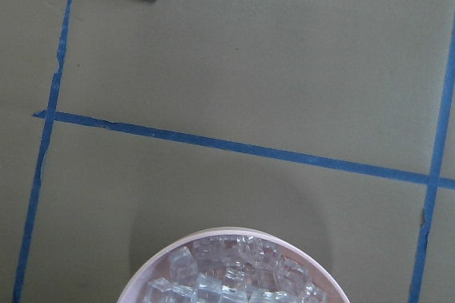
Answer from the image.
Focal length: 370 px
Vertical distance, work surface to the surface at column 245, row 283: 3.9 cm
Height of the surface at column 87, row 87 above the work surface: 0.0 cm
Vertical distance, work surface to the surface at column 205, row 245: 4.7 cm
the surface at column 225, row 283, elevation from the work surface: 4.4 cm
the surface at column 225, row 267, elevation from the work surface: 4.0 cm
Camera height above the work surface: 39.0 cm
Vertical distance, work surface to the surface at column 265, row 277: 3.8 cm
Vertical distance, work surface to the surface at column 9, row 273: 0.0 cm
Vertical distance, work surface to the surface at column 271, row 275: 4.0 cm
